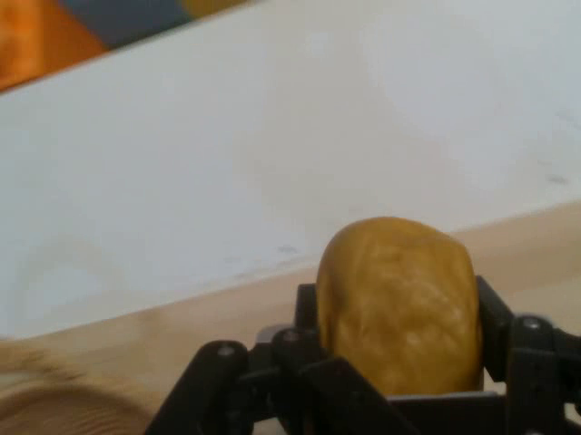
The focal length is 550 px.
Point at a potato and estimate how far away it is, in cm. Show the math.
Position in the image: (398, 294)
Opposite edges: (318, 308), (478, 304)
Apparent size = √((478 − 318)² + (308 − 304)²) = 160 px
Physical size ≈ 4.4 cm
Depth = focal length × physical size / apparent size = 550 × 4.4 / 160 = 15.1 cm
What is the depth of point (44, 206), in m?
0.465
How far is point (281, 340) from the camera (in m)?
0.133
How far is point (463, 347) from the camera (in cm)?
14.2
